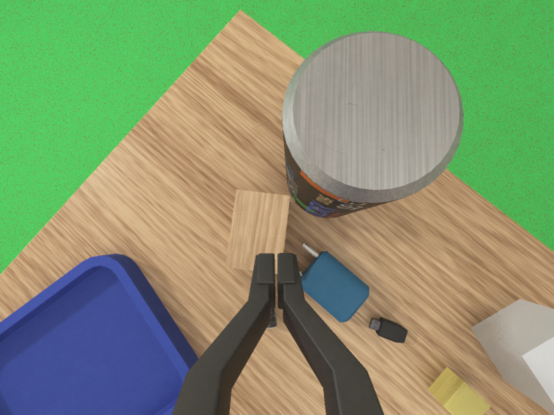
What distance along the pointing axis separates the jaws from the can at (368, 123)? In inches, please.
0.8 in
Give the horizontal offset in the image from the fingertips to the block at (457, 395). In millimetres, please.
121 mm right
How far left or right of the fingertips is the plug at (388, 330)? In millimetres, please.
84 mm right
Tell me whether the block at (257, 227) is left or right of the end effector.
left
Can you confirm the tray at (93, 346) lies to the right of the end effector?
no
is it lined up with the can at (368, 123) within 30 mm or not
no
